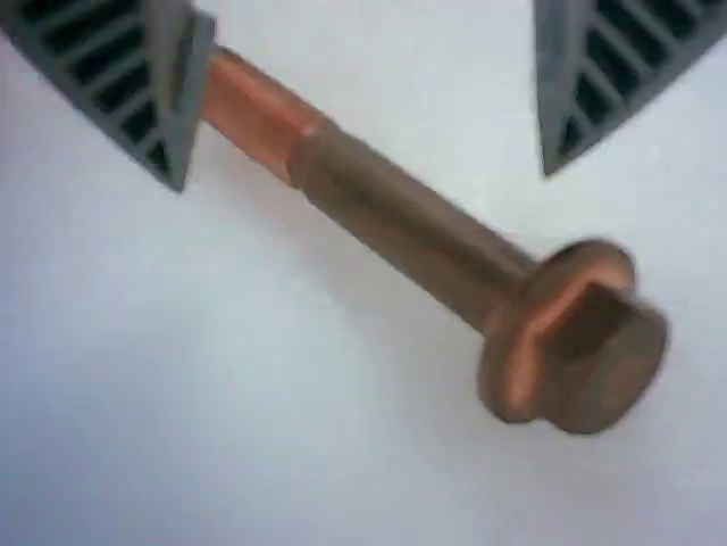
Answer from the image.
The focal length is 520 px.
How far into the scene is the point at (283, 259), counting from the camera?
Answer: approximately 13.5 cm
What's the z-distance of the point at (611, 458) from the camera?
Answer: approximately 17.0 cm
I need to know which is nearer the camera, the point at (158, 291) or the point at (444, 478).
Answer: the point at (158, 291)
